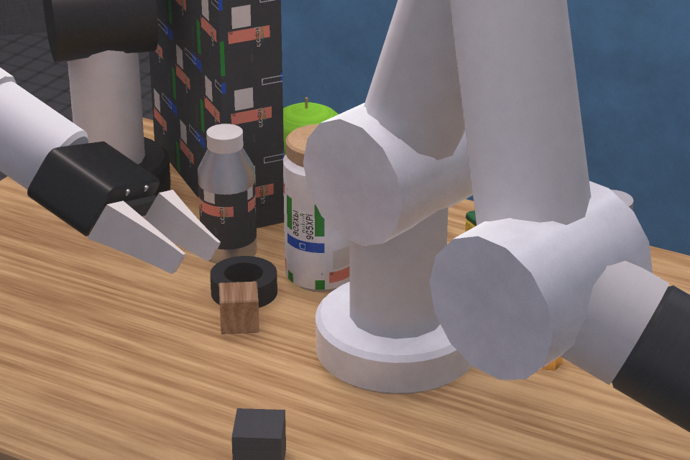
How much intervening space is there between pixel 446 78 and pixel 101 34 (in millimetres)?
405

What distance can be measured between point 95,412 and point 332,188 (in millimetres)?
241

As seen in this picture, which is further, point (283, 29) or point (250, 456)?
point (283, 29)

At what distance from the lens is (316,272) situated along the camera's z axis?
1375 mm

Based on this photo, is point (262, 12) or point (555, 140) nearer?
point (555, 140)

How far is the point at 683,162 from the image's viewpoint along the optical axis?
1.778m

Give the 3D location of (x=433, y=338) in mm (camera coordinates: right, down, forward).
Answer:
(66, 82, 1266)

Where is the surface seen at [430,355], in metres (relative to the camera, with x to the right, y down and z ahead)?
(0.064, 0.093, 1.250)

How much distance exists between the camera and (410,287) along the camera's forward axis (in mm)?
1245

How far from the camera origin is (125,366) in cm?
129.6

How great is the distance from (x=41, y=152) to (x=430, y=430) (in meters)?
0.343

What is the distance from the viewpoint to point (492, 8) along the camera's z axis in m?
1.041

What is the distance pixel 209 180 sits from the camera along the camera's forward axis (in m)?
1.394

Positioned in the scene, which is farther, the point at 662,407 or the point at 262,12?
the point at 262,12

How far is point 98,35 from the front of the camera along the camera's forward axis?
1.428m

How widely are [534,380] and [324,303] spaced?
17.2 cm

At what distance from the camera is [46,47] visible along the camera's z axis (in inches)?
148.09
